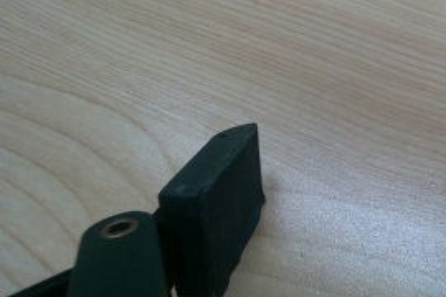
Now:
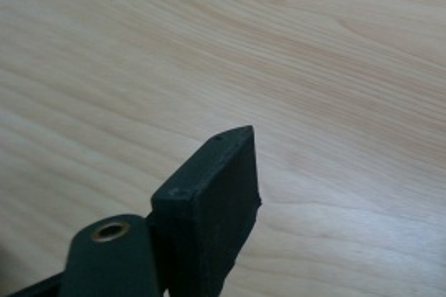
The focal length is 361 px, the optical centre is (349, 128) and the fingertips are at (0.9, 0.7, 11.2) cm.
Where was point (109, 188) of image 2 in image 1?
out of view
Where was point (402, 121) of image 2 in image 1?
[367, 76]
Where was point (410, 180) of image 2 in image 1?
[377, 153]
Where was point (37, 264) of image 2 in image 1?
out of view
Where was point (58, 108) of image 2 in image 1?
out of view
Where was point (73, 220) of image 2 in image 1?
out of view
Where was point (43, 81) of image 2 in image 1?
out of view
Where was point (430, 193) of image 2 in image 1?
[405, 172]
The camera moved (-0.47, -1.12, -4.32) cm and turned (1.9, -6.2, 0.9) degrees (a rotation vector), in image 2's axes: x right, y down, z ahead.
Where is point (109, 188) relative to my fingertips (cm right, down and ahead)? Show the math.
Match in image 1: out of view, so can't triangulate
Depth by eye ≈ 16.9 cm
Right of the camera ≈ -11.4 cm
Down from the camera ≈ 2.9 cm
Offset = (right, down, depth) - fingertips = (-11.4, 2.9, 16.9) - (0.9, 0.7, 11.2) = (-12.3, 2.2, 5.7) cm
Would the fingertips close on that exact spot? no
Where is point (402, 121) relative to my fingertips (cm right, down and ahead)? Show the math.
Match in image 1: (367, 76)
Lens distortion: small
Corrected for the turn = (367, 76) rotated by (-1.9, 6.2, -0.9) degrees = (406, 87)
Shift in y = 87 - 121 = -34 px
Pixels from centre = 87 - 128 = -41 px
Depth = (focal length × move down - pixels from centre × move ahead) / shift = (361 × (-1.12) - (-41) × (-4.32)) / (-34) = (-404.32 - 177.12) / (-34) = -581.44 / (-34) = 17.1 cm
Right of the camera = (x - centre x) × depth / focal length = (402 - 349) × 17.1 / 361 = 2.5 cm
Down from the camera = (y - centre y) × depth / focal length = (121 - 128) × 17.1 / 361 = -0.3 cm
Offset = (right, down, depth) - fingertips = (2.5, -0.3, 17.1) - (0.9, 0.7, 11.2) = (1.6, -1.0, 5.9) cm
Would the fingertips close on that exact spot? no
